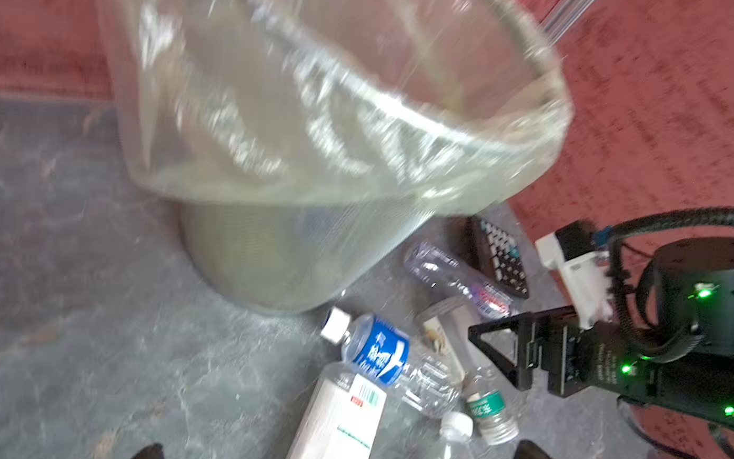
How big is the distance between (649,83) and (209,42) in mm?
711

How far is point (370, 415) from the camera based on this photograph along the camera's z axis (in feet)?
1.004

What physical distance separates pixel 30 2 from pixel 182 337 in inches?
13.01

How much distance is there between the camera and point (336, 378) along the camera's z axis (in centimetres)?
33.1

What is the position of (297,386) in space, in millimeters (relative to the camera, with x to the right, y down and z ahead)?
(-73, 153, 353)

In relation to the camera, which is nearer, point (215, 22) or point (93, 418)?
point (215, 22)

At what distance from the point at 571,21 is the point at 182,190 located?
30.08 inches

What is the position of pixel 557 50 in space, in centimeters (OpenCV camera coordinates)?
(35.1, -30.8, 72.4)

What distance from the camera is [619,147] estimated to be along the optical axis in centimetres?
65.9

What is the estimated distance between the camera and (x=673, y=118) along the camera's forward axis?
0.603 metres

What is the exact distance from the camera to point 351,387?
1.004 ft

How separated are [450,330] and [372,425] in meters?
0.202

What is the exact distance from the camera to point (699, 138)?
58.3cm

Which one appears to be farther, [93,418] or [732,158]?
[732,158]

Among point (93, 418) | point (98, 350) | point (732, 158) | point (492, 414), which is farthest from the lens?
point (732, 158)

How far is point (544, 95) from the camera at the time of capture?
25.6 cm

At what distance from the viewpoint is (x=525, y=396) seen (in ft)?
1.664

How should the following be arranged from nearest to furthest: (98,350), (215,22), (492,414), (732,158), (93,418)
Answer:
(215,22) → (93,418) → (98,350) → (492,414) → (732,158)

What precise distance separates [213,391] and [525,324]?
292 mm

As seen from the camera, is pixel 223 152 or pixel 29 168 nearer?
pixel 223 152

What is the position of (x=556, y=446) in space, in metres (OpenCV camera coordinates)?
(0.258, 0.279, 0.488)

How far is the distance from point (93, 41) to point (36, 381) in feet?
1.082

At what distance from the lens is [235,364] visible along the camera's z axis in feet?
1.093
